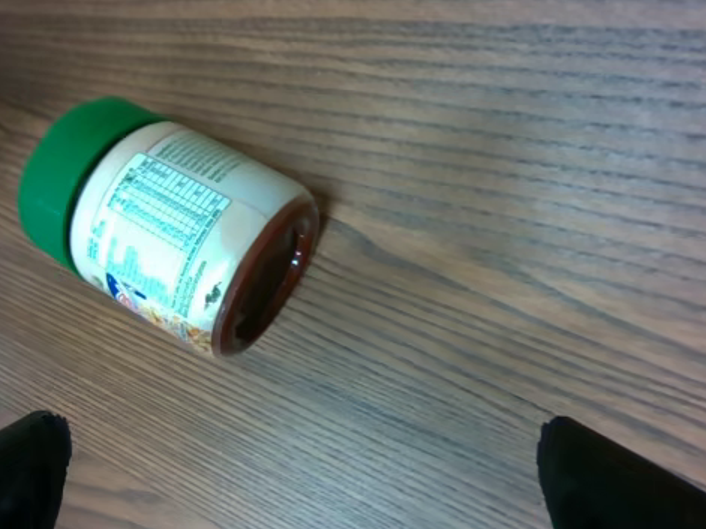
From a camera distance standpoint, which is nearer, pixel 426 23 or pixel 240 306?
pixel 240 306

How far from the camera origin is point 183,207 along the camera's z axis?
139mm

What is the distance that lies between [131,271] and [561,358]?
0.493 ft

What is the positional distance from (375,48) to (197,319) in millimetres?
120

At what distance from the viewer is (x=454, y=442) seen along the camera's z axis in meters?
0.194

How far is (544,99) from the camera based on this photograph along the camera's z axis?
172mm

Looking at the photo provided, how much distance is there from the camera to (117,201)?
14.1cm

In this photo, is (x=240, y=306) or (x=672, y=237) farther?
(x=672, y=237)

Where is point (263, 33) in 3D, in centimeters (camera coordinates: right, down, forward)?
(-3.6, -9.3, 19.3)

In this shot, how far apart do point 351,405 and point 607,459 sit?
0.134m

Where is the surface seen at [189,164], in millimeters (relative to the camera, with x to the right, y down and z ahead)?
(-50, -31, 146)

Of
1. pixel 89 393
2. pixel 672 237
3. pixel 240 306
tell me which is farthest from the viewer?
pixel 89 393

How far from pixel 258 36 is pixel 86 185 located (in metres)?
0.095

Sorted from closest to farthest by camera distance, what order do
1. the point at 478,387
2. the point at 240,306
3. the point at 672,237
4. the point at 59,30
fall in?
the point at 240,306, the point at 672,237, the point at 478,387, the point at 59,30

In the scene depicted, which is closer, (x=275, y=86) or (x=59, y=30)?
(x=275, y=86)

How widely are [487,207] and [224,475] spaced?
0.167 m

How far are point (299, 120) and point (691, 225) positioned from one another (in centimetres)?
14.2

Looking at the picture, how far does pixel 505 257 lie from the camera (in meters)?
0.182

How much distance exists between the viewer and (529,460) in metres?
0.188

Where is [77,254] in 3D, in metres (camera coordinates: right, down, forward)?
(-0.089, -0.003, 0.149)

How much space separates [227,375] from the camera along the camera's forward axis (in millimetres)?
216

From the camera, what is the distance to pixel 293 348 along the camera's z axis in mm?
206

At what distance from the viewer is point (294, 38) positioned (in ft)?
0.623
